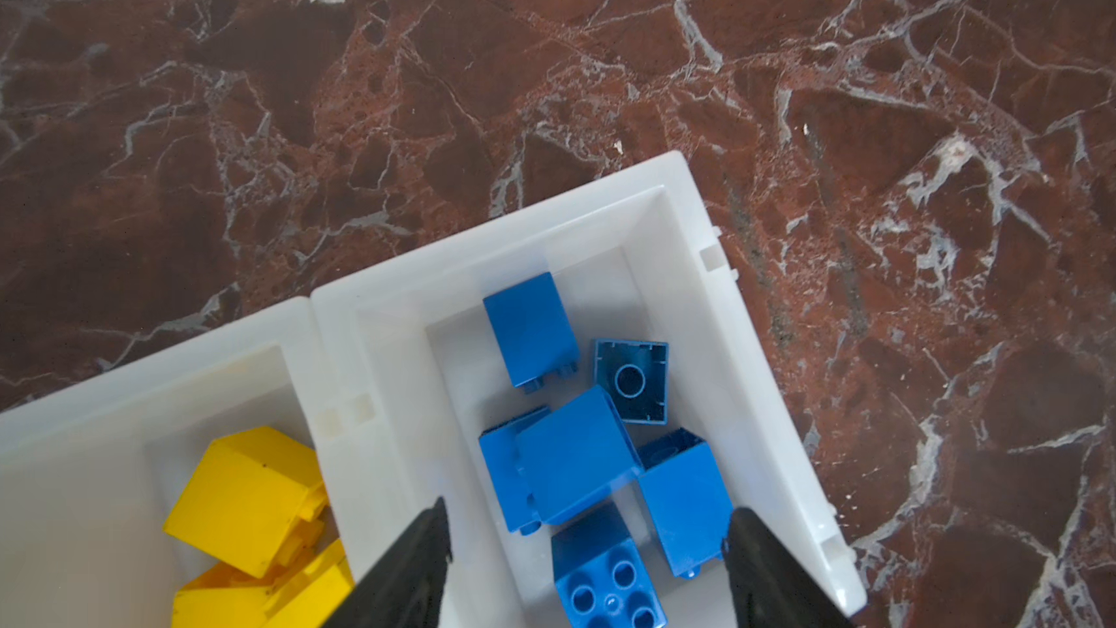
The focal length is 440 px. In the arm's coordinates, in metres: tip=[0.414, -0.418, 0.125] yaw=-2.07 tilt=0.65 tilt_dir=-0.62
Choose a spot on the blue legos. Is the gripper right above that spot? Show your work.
Blue legos: pixel (577, 456)
Where the gripper would land: (566, 464)
Error right in the image ≈ 0.004 m
Error up in the image ≈ 0.003 m
Image right, in the arm's axes = (cos(yaw), sin(yaw)) = (cos(-2.07), sin(-2.07)) = (-0.479, -0.878)
Image up, in the arm's axes = (-sin(yaw), cos(yaw)) = (0.878, -0.479)
Move = error right × image right + error up × image up = 0.004 × (-0.479, -0.878) + 0.003 × (0.878, -0.479) = (0.001, -0.005) m
Goal = tip + move = (0.414, -0.418) + (0.001, -0.005) = (0.415, -0.423) m
Length of the move = √(0.001² + (-0.005)²) = 0.005 m
Lined up (within 0.02 m)? 0.005 < 0.02, so yes
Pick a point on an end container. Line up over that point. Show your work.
End container: pixel (709, 313)
Where the gripper would land: (566, 464)
Error right in the image ≈ 0.044 m
Error up in the image ≈ 0.049 m
Image right, in the arm's axes = (cos(yaw), sin(yaw)) = (cos(-2.07), sin(-2.07)) = (-0.479, -0.878)
Image up, in the arm's axes = (-sin(yaw), cos(yaw)) = (0.878, -0.479)
Move = error right × image right + error up × image up = 0.044 × (-0.479, -0.878) + 0.049 × (0.878, -0.479) = (0.022, -0.062) m
Goal = tip + move = (0.414, -0.418) + (0.022, -0.062) = (0.436, -0.480) m
Length of the move = √(0.022² + (-0.062)²) = 0.066 m
Lined up before moving (within 0.02 m)? 0.066 ≥ 0.02, so no
